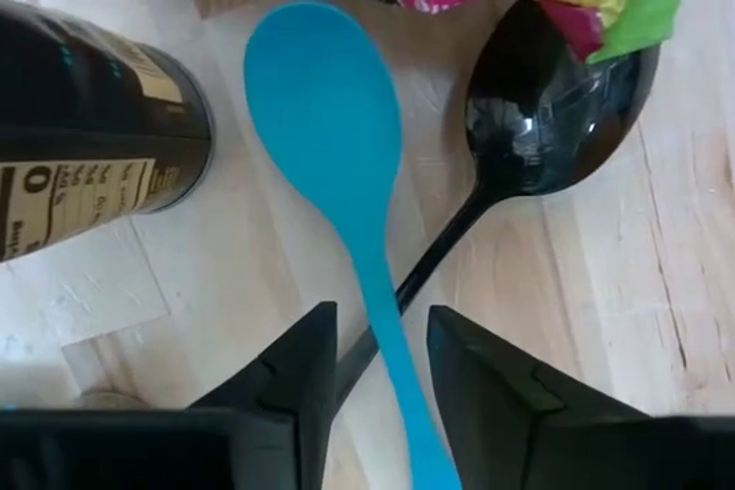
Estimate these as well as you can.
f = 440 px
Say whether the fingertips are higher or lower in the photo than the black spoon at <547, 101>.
lower
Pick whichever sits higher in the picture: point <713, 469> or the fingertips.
the fingertips
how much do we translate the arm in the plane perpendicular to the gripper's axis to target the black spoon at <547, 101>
right by 0.039 m and up by 0.051 m
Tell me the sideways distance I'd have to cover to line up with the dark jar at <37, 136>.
left by 0.058 m
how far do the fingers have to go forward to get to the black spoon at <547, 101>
0.016 m
